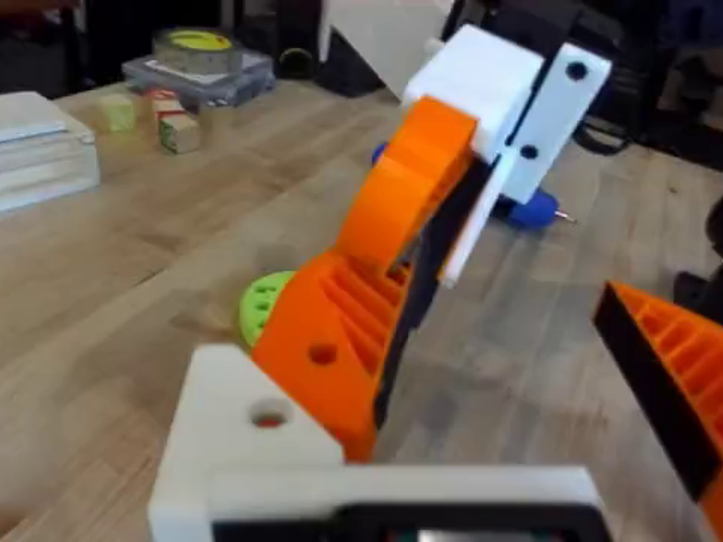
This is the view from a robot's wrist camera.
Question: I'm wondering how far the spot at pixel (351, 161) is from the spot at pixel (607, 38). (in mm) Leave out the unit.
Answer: 464

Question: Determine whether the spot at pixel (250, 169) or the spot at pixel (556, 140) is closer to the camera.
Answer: spot at pixel (556, 140)

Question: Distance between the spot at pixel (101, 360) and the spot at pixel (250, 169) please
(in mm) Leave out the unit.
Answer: 297

